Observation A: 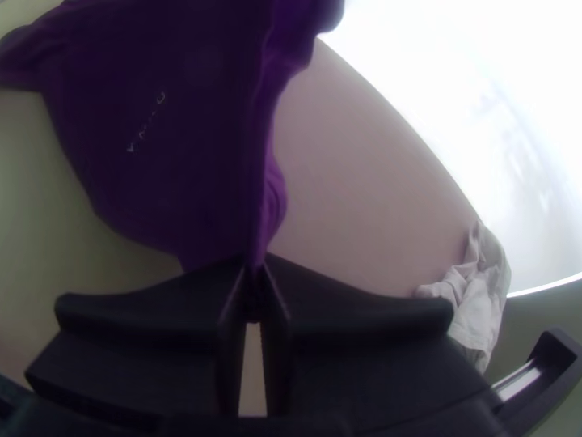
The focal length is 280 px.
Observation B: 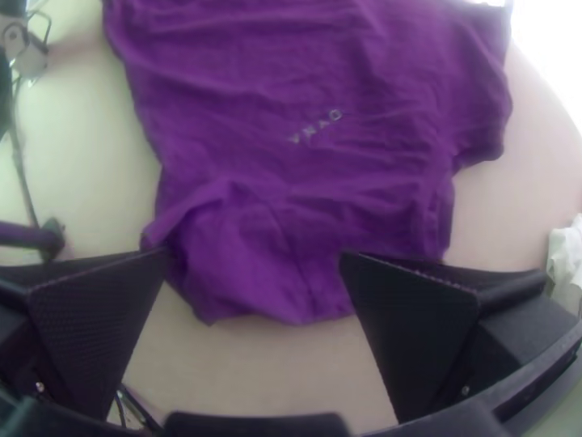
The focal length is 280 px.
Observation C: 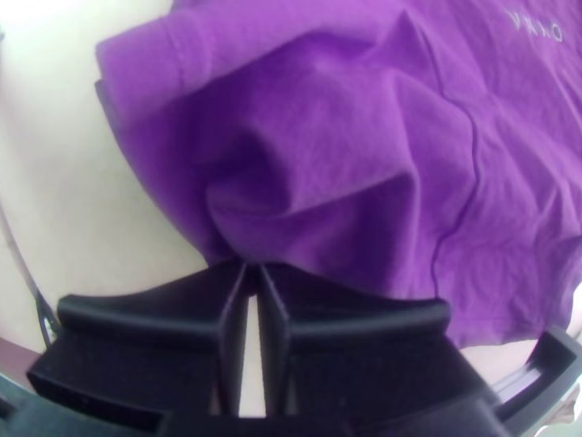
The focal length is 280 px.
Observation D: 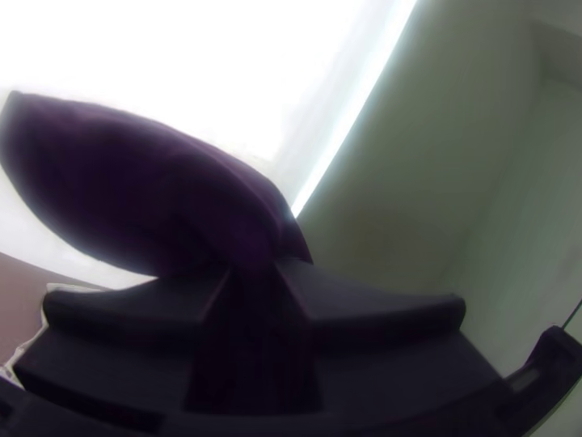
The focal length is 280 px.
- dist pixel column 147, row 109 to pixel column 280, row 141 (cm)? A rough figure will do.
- 26 cm
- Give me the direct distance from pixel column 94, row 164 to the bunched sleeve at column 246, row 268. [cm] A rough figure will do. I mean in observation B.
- 22 cm
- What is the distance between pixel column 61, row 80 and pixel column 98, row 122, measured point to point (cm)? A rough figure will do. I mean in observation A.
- 10 cm
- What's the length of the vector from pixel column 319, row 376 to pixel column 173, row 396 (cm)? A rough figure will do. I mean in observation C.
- 2 cm
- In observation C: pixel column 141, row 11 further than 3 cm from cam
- yes
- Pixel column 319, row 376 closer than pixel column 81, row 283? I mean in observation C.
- yes
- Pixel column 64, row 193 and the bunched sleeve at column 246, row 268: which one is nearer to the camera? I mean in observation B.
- the bunched sleeve at column 246, row 268
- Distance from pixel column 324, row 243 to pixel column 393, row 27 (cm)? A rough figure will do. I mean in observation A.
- 49 cm
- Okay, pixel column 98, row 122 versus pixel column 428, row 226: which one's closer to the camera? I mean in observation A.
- pixel column 98, row 122
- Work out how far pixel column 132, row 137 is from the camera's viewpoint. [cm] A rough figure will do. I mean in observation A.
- 24 cm
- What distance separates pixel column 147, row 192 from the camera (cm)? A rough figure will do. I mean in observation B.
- 26 cm
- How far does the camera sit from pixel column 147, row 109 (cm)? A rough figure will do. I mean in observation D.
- 41 cm
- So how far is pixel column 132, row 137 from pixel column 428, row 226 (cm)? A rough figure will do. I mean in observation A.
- 42 cm
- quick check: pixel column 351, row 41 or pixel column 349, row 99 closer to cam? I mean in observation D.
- pixel column 351, row 41
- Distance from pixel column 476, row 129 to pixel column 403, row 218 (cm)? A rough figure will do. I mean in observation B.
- 14 cm
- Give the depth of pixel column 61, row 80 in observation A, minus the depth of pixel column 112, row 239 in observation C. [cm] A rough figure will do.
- 11 cm
